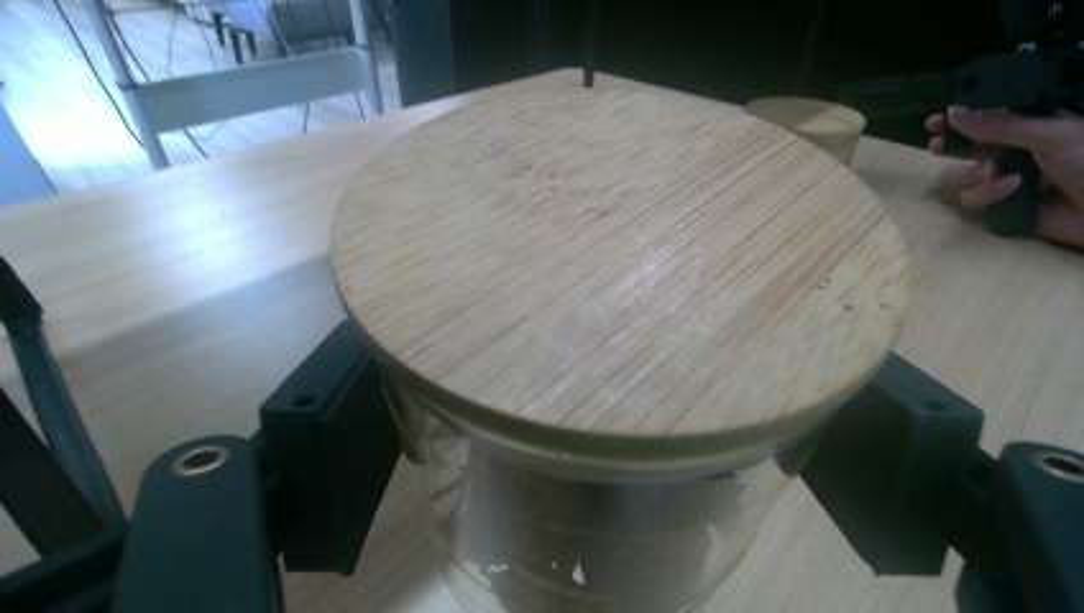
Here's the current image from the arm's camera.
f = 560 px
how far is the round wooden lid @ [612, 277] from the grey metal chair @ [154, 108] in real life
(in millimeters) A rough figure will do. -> 1952
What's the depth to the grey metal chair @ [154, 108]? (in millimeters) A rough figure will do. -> 1576
